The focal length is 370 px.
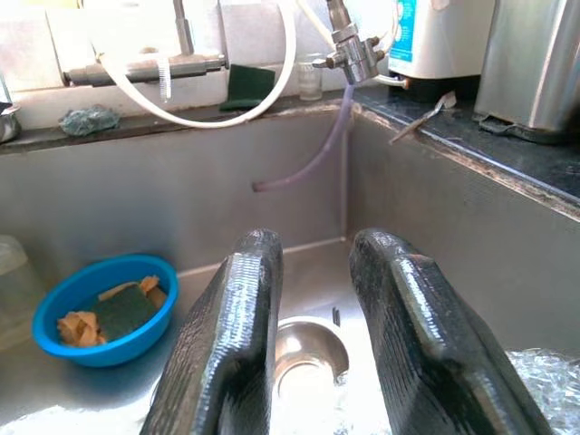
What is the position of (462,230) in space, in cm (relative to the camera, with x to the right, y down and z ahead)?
(15.3, 1.3, 32.0)

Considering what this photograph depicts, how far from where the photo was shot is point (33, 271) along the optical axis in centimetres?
44.9

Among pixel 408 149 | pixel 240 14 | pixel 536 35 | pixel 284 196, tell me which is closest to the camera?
pixel 536 35

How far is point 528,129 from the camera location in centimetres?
31.3

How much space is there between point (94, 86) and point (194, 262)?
0.881ft

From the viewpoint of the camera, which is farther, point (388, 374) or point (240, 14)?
point (240, 14)

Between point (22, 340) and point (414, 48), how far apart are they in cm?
59.6

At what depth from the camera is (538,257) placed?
0.25 meters

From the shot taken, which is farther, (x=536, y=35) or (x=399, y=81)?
(x=399, y=81)

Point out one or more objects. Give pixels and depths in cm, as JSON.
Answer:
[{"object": "blue bowl", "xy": [105, 308], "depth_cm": 46.5}]

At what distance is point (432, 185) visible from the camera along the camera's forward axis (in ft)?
1.14

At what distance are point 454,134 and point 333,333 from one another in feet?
0.78

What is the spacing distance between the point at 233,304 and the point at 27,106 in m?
0.51

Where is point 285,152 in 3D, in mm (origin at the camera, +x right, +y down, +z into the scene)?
(-8, -88, 507)

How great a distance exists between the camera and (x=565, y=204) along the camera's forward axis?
22.9 cm

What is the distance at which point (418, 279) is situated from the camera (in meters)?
0.07

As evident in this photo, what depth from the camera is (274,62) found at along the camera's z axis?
501 millimetres

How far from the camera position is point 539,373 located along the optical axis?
0.12 meters
